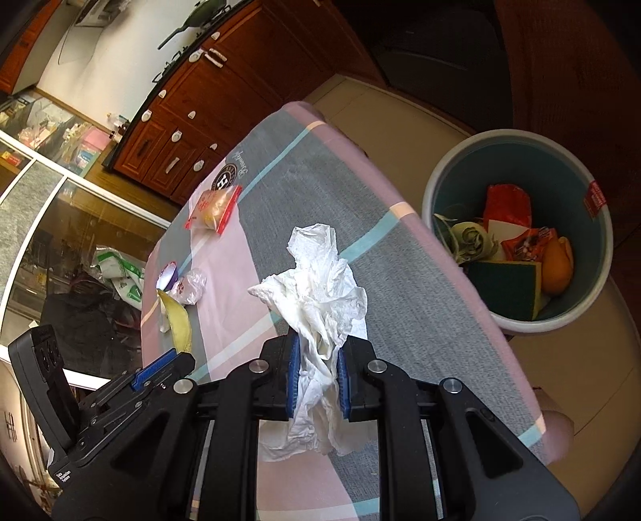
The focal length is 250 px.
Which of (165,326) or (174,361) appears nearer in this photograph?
(174,361)

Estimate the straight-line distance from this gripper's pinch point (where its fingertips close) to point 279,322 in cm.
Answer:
11.4

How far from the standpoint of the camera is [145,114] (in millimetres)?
862

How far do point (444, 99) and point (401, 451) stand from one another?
818mm

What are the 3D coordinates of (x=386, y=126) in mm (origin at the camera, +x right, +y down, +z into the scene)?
(280, -530, 859)

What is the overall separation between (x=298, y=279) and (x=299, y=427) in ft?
0.221

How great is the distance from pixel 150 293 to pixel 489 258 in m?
0.662

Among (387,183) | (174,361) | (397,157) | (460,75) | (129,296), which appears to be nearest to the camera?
(174,361)

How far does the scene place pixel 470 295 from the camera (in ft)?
0.476

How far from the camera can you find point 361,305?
0.411 feet

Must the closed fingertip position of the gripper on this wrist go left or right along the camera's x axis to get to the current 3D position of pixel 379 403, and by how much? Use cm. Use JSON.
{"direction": "right", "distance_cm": 1.8}

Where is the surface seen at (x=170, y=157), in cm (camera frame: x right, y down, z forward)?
(-81.7, -56.4, 111.8)

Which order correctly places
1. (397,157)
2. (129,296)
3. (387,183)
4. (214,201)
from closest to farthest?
(387,183) → (214,201) → (397,157) → (129,296)

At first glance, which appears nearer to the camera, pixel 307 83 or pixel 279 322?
pixel 279 322

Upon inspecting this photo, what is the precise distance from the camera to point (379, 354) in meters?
0.169

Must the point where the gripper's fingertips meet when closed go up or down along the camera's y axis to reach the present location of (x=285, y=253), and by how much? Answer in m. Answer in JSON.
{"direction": "up", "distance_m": 0.041}

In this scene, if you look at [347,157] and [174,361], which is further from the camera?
[347,157]

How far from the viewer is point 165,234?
1.715 feet

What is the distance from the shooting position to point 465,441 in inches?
1.57

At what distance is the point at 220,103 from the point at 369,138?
0.785m

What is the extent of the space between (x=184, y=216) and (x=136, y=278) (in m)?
0.816

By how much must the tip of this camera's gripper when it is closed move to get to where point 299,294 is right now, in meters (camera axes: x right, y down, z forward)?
(-0.009, -0.020, -0.018)

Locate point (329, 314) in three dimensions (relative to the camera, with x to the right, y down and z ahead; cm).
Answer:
(0.6, 2.5, 10.8)

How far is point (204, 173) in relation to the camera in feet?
4.228

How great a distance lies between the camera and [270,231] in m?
0.287

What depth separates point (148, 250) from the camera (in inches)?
42.61

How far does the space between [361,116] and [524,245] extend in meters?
0.958
